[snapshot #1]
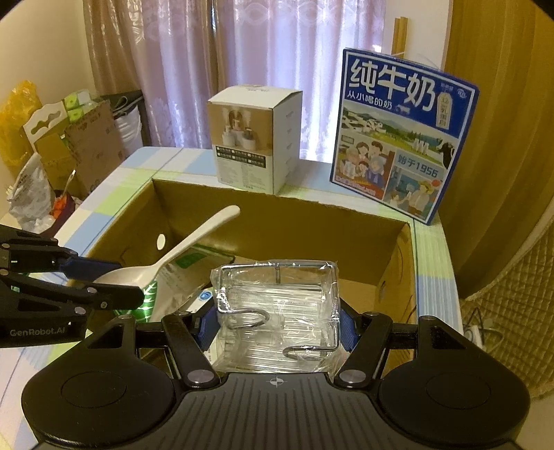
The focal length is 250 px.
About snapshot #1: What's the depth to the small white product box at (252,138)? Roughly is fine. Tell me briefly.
It's 41 centimeters away.
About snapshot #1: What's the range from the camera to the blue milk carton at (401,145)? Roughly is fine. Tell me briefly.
The camera is 38 centimeters from the blue milk carton at (401,145).
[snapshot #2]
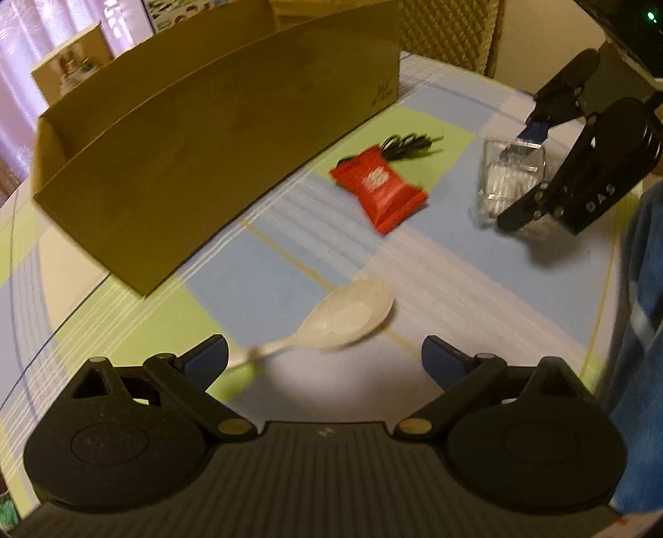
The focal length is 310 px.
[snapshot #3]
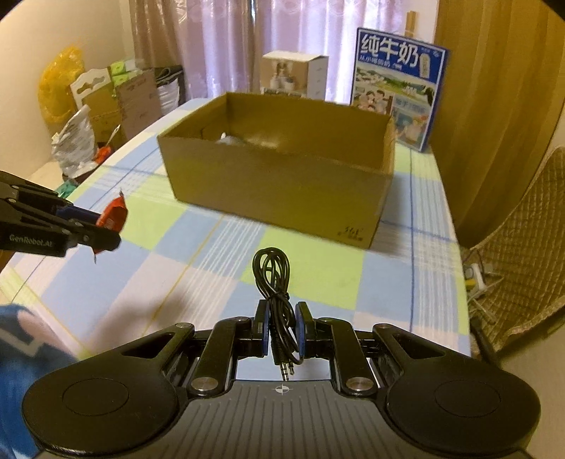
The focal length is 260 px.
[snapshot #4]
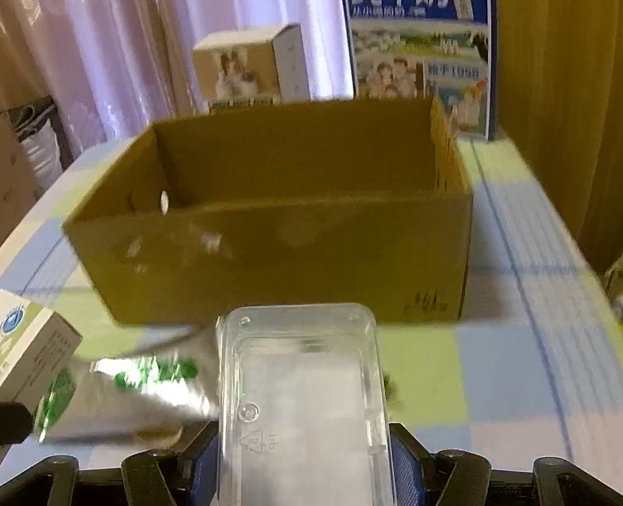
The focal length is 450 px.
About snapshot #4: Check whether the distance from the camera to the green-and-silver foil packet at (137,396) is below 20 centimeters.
nope
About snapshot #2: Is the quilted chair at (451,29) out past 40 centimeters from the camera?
yep
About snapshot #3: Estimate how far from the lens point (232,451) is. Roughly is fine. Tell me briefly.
Maybe 4 centimeters.
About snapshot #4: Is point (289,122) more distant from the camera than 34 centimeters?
yep
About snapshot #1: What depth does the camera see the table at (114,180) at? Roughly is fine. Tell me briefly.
Maybe 55 centimeters.
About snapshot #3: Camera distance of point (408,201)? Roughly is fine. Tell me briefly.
44 centimeters from the camera.
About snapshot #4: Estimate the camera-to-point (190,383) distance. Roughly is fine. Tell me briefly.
Around 30 centimeters.
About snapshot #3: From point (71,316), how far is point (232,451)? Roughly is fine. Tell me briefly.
About 37 centimeters, straight-line.
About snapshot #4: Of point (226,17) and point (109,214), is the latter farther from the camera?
nope
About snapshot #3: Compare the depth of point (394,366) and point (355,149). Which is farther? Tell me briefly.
I think point (355,149).
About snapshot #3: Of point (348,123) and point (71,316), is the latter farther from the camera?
nope
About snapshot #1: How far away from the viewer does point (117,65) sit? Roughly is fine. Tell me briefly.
It's roughly 119 centimeters from the lens.
